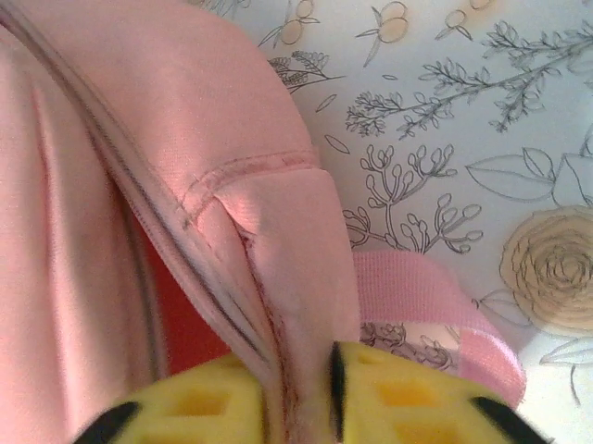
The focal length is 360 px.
From the viewpoint, the spot at pixel column 396, row 197 is farther than the spot at pixel column 138, row 120 by approximately 44 mm.
distance from the flowered tablecloth seen at column 482, row 139 to the pink strap seen at column 417, row 296 is roughly 61 mm
The camera is separated from the pink strap seen at column 417, row 296 by 136 mm.
